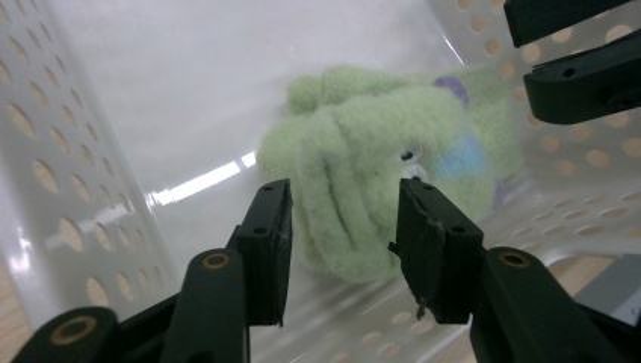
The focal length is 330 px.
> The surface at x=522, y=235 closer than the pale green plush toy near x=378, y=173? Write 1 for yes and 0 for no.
0
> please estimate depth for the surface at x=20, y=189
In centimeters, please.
About 7.1 cm
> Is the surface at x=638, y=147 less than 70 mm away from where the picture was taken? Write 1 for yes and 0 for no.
0
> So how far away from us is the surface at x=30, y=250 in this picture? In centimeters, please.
About 6.7 cm
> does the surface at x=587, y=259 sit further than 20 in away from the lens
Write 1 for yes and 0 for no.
0
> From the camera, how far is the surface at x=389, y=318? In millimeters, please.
About 153 mm
